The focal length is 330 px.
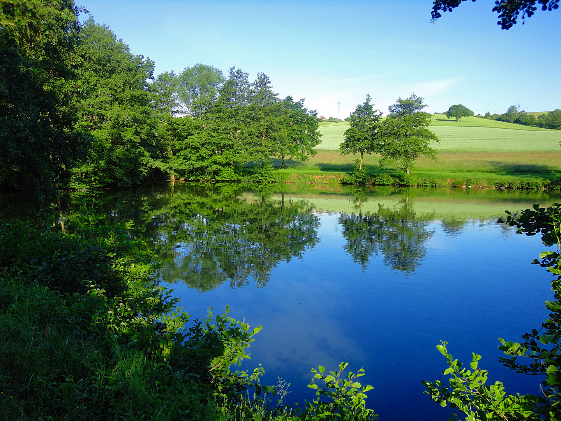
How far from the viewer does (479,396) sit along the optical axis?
2977 mm

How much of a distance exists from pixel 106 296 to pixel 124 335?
2.25 metres

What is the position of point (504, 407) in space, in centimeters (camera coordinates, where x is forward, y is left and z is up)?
(279, -192, -169)

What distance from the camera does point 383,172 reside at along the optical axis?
50406 mm

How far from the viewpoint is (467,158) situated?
5147 cm

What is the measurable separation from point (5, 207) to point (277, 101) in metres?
41.0

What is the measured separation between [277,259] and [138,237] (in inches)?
258

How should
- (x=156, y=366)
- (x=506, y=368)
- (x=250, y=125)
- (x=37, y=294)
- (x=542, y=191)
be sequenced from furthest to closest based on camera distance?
(x=250, y=125)
(x=542, y=191)
(x=506, y=368)
(x=37, y=294)
(x=156, y=366)

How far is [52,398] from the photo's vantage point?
295 centimetres

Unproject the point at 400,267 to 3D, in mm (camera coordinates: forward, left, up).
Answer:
(11781, -4352, -2067)

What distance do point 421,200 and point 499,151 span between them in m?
33.8

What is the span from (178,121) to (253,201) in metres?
25.0

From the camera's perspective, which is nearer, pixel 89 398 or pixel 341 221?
pixel 89 398

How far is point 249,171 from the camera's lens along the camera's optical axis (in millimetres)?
53062

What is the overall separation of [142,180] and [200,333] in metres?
42.2

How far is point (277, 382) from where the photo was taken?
5.49m

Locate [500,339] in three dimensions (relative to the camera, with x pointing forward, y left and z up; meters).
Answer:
(2.78, -1.88, -1.10)

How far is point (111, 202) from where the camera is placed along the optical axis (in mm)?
25422

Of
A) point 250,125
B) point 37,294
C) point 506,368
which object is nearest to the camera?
point 37,294

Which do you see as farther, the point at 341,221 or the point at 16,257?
the point at 341,221

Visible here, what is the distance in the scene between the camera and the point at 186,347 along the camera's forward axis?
14.1 feet

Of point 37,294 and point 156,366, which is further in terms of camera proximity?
point 37,294

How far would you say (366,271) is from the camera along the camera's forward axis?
1131cm
